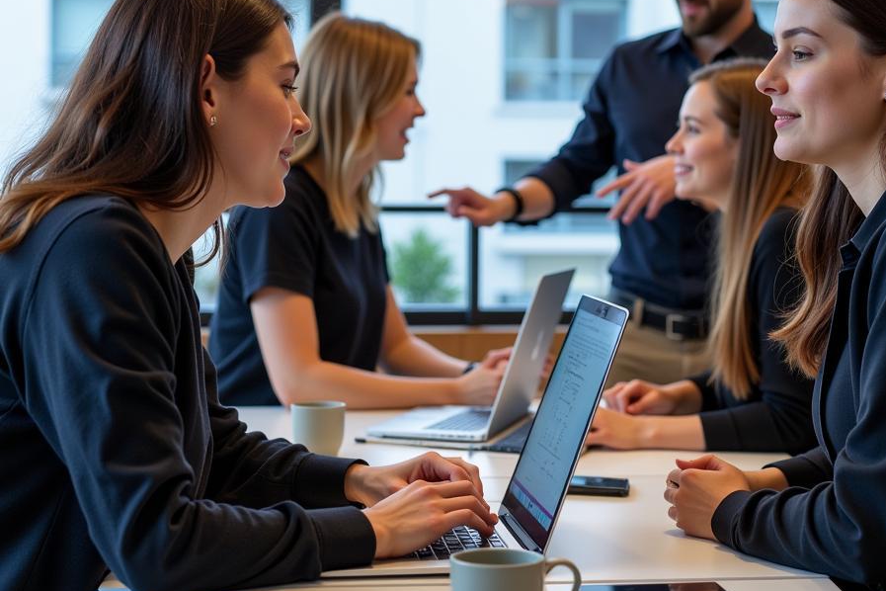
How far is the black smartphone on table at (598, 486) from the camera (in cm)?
173.8
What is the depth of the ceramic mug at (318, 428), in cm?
188.7
